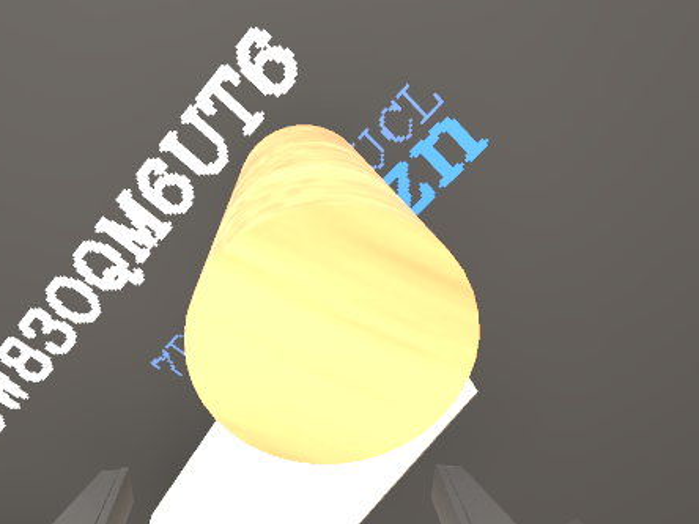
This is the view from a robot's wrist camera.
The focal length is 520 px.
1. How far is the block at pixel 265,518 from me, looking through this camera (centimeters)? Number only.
12.2
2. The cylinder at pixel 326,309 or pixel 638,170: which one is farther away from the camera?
pixel 638,170
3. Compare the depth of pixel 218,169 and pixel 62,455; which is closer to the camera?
pixel 218,169
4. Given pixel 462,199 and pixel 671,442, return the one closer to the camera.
pixel 462,199
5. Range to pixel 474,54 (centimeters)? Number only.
11.3
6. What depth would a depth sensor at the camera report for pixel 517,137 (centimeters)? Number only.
12.0
